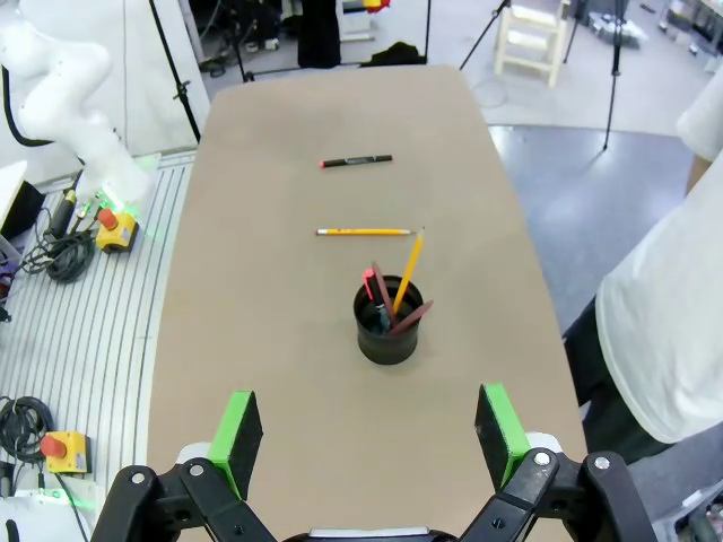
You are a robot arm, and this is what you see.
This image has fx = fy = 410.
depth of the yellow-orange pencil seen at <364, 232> About 65.0 cm.
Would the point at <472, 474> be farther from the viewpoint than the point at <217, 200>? No.
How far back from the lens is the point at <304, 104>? About 84.0 cm.
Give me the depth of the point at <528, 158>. About 202.3 cm.
